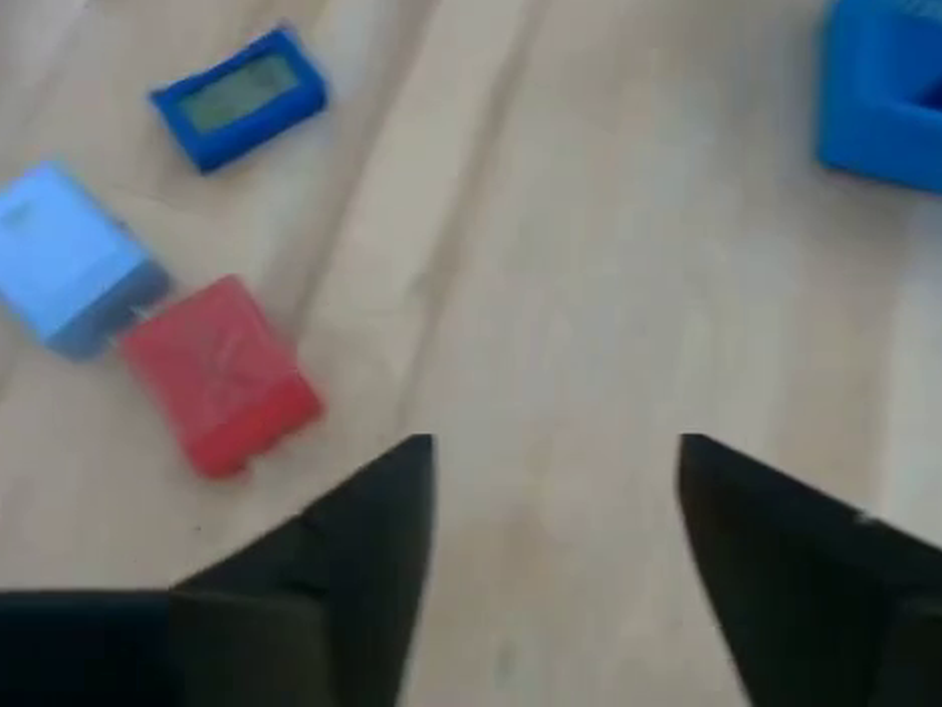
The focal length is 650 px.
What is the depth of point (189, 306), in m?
0.224
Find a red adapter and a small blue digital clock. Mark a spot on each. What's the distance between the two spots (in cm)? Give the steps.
Red adapter: pixel (215, 366), depth ≈ 21.8 cm
Small blue digital clock: pixel (233, 105), depth ≈ 26.3 cm
Gap across the image ≈ 10.7 cm
Depth gap = 26.3 - 21.8 = 4.5 cm
Total distance = √(gap across the image² + depth gap²) = √(10.7² + 4.5²) = 11.6 cm
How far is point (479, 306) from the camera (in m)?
0.265
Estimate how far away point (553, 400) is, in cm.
25.7
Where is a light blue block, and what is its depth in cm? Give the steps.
Location: (55, 256)
Edges: (8, 307), (106, 213)
Apparent size = √((106 - 8)² + (307 - 213)²) = 136 px
True size ≈ 4.5 cm
Depth = focal length · true size / apparent size = 650 · 4.5 / 136 = 21.5 cm
